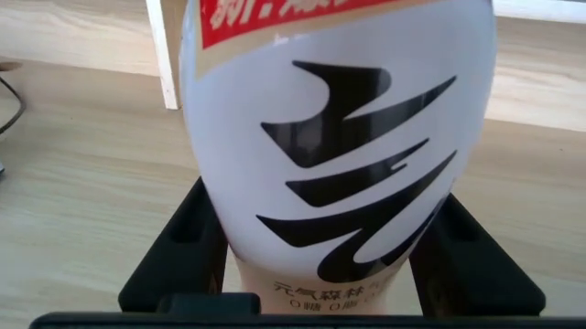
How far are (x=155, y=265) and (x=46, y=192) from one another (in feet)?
0.990

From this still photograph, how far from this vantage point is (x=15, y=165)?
323 millimetres

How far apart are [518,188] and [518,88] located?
163mm

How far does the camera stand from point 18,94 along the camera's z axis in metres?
0.447

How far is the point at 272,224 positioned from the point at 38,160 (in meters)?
0.379

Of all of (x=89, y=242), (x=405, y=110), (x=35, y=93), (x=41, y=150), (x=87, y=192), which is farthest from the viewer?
(x=35, y=93)

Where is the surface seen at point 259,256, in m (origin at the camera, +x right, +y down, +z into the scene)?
(-0.009, 0.024, 0.080)

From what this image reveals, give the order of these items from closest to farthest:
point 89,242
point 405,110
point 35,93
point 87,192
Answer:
point 405,110
point 89,242
point 87,192
point 35,93

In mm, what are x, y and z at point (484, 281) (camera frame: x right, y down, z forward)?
(44, 27, 70)

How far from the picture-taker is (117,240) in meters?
0.257

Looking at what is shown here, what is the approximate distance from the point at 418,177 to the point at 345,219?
0.70 inches

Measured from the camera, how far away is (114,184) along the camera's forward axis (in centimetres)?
30.9

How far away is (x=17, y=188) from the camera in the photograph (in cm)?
29.7

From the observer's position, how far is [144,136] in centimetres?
37.9

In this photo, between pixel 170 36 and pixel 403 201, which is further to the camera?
pixel 170 36

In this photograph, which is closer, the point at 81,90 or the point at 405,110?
the point at 405,110

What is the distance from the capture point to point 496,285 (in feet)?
0.227

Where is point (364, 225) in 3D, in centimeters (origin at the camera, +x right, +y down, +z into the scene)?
(1.6, 1.4, 6.8)

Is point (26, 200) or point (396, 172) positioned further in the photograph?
point (26, 200)

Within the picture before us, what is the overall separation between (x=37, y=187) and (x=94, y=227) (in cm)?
9.1

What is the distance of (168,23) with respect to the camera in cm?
38.1

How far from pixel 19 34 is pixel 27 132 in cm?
28.6

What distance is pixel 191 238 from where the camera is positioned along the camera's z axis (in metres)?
0.087
